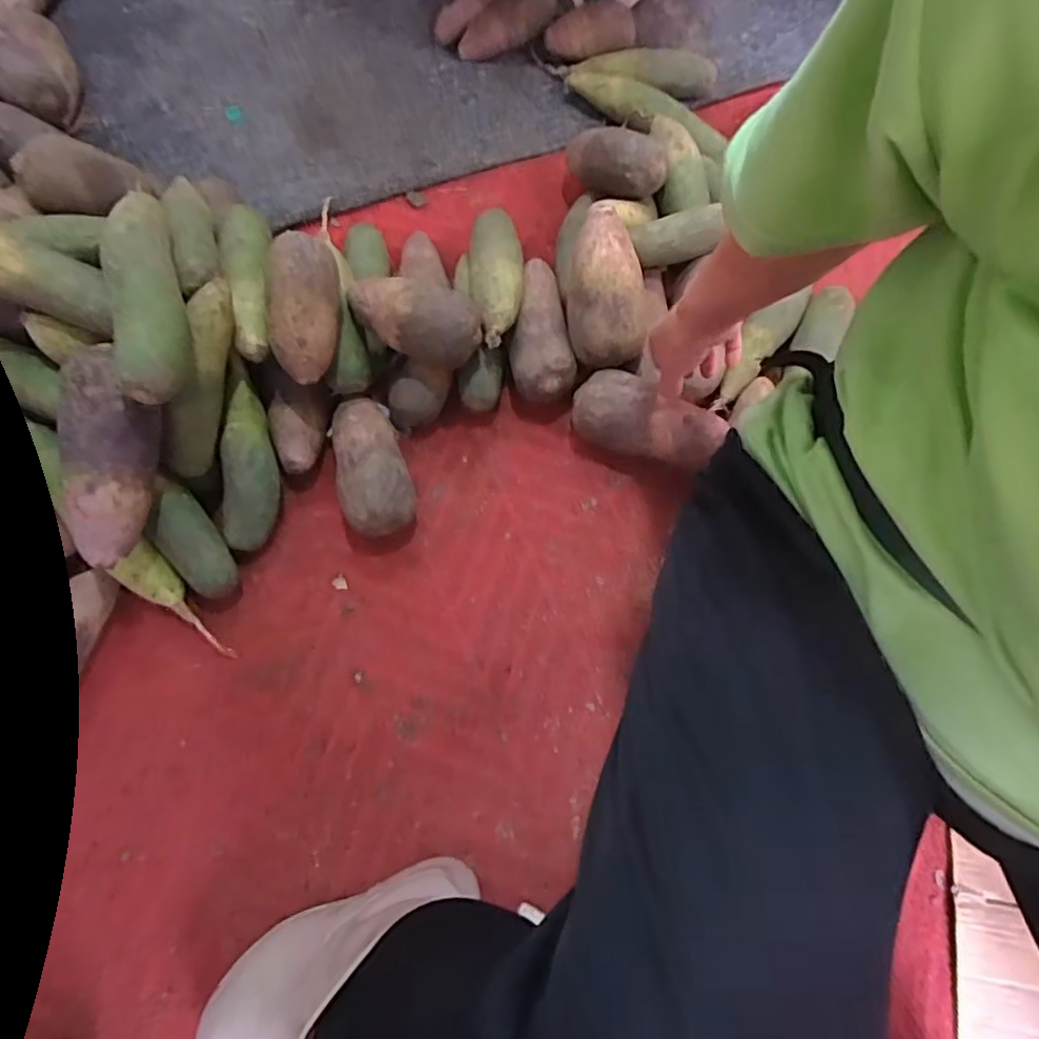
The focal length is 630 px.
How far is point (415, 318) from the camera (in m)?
0.60
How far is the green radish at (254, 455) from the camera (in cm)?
63.1
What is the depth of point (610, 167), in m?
0.69
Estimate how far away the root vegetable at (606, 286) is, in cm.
66.3
